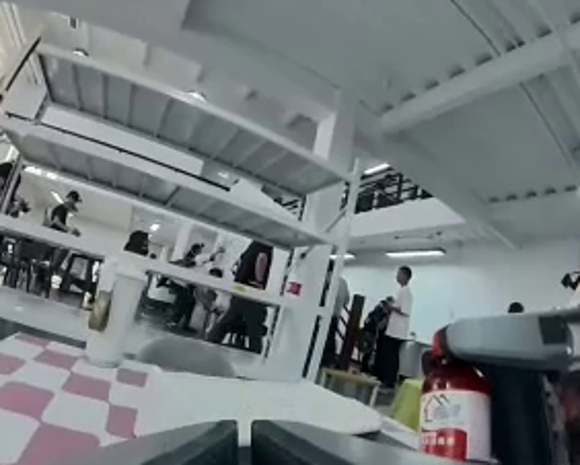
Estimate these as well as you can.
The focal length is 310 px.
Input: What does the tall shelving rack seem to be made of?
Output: Painted metal
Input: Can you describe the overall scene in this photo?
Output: This is a tilted view of a large, bright indoor space with a pale ceiling and a tall, mostly empty rack. Several people are standing or sitting in the background. In the foreground there is a pink and white checkered surface, with a red cylinder to the right.
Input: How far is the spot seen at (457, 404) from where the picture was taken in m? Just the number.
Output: 0.16
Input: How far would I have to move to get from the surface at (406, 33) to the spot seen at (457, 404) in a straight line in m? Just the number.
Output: 2.47
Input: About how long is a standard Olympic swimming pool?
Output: A standard Olympic swimming pool is 50 metres long.
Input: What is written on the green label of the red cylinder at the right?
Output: The label on the red cylinder is mostly white, not green.
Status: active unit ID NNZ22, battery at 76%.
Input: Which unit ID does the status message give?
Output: The active unit ID is NNZ22.
